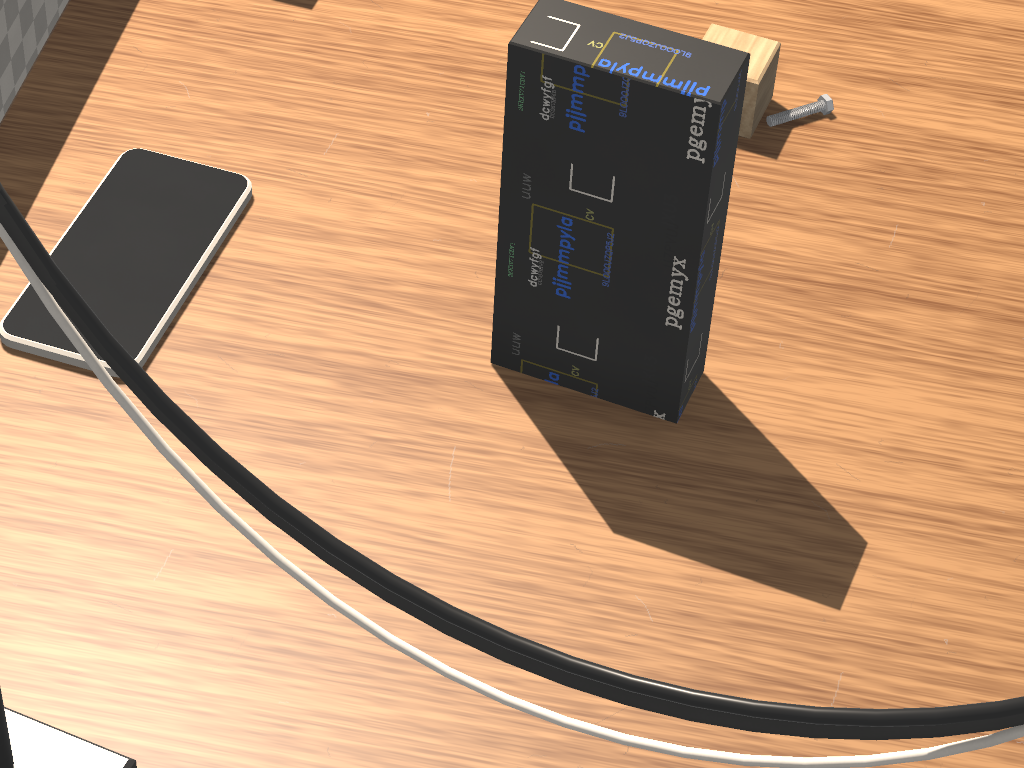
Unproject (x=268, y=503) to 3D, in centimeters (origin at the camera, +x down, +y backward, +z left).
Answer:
(3.6, -71.8, 7.4)

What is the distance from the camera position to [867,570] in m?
1.014

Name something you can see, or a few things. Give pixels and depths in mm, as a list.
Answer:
- bolt [802,111]: 1224 mm

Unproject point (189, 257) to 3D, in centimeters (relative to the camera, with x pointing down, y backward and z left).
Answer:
(-6.0, -112.2, 15.4)

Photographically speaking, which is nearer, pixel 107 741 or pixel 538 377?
pixel 107 741

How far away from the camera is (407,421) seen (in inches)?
41.89

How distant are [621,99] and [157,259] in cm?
27.4

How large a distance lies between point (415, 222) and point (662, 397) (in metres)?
0.174

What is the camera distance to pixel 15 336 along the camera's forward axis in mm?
1079

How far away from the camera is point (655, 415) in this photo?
107.1cm

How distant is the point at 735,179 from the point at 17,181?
360 millimetres

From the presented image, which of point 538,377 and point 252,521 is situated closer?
point 252,521

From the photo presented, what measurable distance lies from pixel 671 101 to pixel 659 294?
10.5 cm

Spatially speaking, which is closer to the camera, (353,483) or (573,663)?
(573,663)

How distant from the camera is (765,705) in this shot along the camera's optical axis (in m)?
0.686

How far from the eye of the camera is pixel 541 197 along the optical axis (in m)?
1.010

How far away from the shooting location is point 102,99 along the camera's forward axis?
121.5 cm

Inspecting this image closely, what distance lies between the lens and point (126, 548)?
1004 mm
